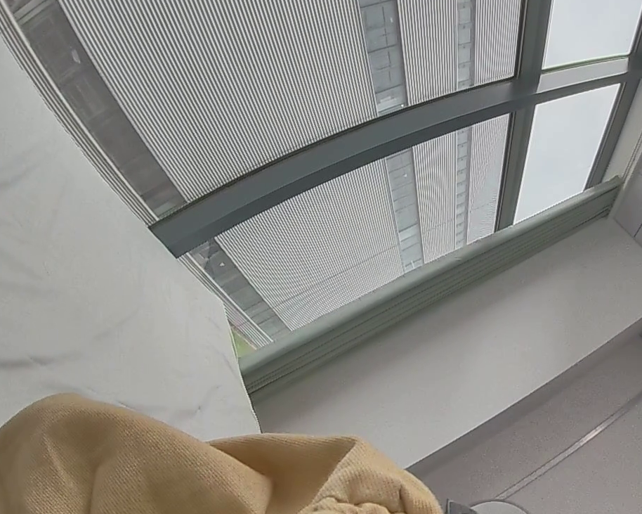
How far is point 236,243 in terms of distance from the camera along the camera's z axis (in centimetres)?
152.3

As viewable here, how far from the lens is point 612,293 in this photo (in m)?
1.854

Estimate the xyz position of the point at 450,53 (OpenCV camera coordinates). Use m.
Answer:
(0.466, -0.831, 1.321)

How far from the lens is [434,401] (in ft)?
6.073

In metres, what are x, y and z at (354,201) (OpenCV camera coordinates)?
(0.139, -0.242, 1.601)

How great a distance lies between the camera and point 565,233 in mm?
2170

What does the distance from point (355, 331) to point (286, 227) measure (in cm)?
77.9

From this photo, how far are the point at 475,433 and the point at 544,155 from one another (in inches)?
66.82

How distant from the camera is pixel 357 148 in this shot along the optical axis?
4.574ft

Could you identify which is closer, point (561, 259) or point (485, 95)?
point (485, 95)

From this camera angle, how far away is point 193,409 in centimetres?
88.9

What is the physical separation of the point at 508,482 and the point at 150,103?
112.32 inches

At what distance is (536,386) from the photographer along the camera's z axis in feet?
5.617

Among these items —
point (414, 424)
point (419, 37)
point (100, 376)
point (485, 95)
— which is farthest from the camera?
point (414, 424)

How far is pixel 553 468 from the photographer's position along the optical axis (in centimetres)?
192.0

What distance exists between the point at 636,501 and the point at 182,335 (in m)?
2.999

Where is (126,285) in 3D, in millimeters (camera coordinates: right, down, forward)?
(-500, 57, 918)

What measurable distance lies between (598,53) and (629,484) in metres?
2.869

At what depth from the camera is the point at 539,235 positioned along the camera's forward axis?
81.42 inches

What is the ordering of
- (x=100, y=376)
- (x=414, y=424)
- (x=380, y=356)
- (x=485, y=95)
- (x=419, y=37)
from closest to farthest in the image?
1. (x=100, y=376)
2. (x=419, y=37)
3. (x=485, y=95)
4. (x=414, y=424)
5. (x=380, y=356)

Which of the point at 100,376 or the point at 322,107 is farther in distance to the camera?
the point at 322,107

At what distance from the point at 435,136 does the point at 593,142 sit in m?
1.304

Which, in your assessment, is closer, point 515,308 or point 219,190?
point 219,190
